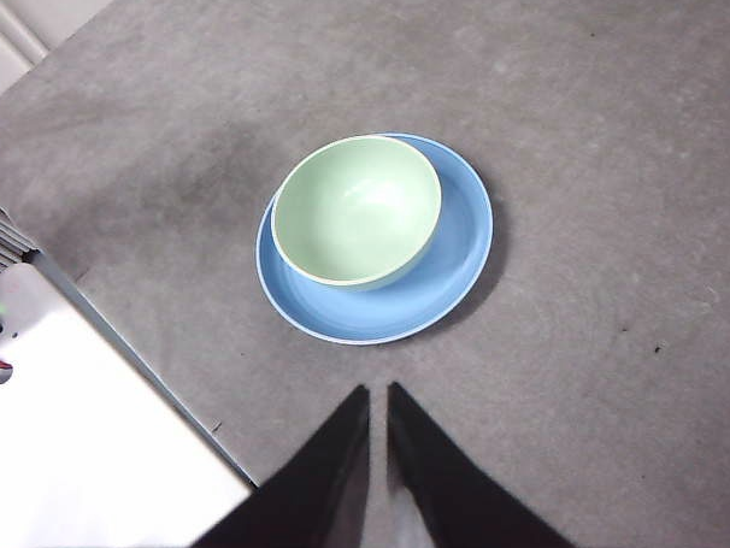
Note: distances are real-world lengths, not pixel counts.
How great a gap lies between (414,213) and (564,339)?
151 mm

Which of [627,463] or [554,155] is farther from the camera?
[554,155]

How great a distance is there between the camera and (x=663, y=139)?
44.7cm

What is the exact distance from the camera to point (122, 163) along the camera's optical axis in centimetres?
58.7

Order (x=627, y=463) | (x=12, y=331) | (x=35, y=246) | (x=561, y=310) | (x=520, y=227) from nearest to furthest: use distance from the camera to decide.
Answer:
(x=627, y=463) → (x=561, y=310) → (x=520, y=227) → (x=12, y=331) → (x=35, y=246)

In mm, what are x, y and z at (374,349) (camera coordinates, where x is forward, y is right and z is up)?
(428, 7, -60)

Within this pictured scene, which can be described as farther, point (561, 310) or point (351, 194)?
point (351, 194)

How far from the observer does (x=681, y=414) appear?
13.99 inches

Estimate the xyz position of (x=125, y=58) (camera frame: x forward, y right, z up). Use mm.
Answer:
(668, -290, 262)

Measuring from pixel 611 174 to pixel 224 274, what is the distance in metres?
0.34

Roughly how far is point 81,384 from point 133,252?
0.13 metres

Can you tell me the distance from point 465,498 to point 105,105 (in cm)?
68.1

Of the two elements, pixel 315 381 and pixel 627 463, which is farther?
pixel 315 381

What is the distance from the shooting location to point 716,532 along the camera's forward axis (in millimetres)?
323

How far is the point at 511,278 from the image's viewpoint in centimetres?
42.4

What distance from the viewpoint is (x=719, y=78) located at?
0.46 m

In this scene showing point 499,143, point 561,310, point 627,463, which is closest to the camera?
point 627,463

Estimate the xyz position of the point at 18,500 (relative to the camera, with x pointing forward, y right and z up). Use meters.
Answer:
(0.441, -0.277, -0.182)

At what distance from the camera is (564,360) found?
0.39 m

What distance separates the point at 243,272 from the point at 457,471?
1.397 feet

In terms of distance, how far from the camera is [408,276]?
1.433 feet

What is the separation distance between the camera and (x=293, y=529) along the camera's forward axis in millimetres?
70

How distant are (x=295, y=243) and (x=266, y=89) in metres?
0.23
